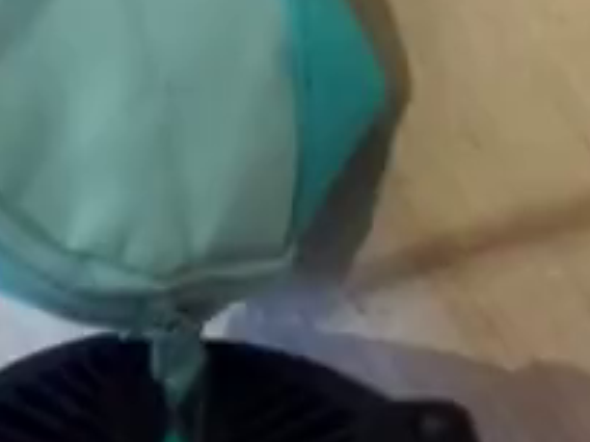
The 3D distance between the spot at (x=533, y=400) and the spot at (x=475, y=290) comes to 2.3 centimetres.
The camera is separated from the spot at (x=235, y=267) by 19.3 centimetres.
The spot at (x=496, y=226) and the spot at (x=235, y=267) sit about 5.0 centimetres from each other.
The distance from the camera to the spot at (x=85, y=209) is 17.8 centimetres.
